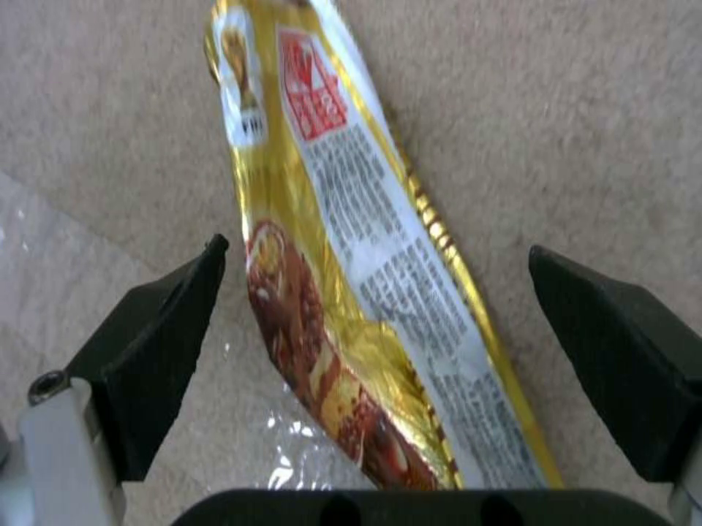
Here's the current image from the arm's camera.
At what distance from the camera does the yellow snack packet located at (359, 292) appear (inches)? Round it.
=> 5 in.
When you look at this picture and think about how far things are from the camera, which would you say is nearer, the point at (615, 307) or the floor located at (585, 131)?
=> The point at (615, 307).
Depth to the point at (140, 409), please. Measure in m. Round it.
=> 0.08 m.
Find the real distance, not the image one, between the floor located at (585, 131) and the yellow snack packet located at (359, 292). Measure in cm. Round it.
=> 9 cm.
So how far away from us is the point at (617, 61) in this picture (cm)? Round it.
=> 13 cm.
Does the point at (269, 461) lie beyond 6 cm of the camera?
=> Yes.
